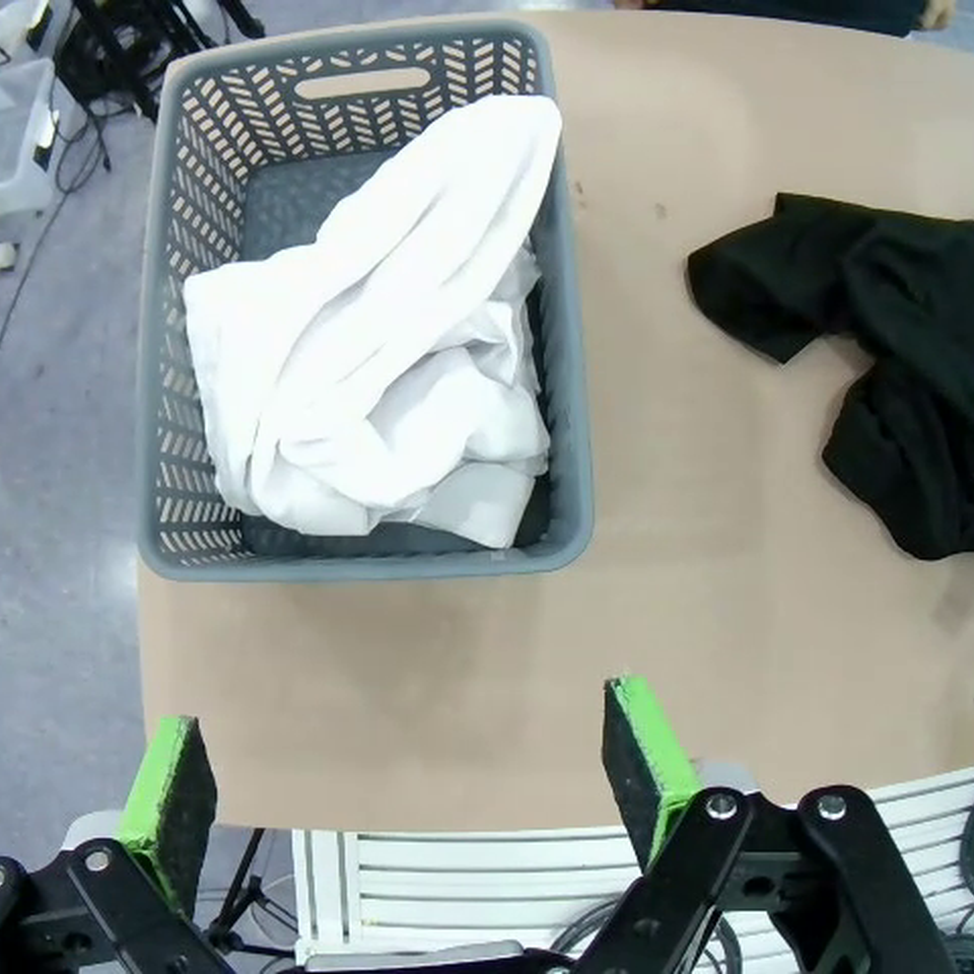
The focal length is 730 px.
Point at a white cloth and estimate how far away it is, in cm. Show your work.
Pixel: (364, 364)
Opposite edges: (359, 535), (373, 174)
Span in the image = sqrt((373 - 359)^2 + (535 - 174)^2) = 361 px
Physical span ≈ 19.0 cm
Distance = focal length * physical span / span in the image = 730 * 19.0 / 361 = 38.4 cm
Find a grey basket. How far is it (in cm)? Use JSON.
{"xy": [264, 143], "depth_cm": 46.4}
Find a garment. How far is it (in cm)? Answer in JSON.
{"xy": [958, 303], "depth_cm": 38.6}
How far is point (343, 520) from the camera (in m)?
0.386
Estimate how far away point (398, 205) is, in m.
0.346
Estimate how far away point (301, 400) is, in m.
0.359
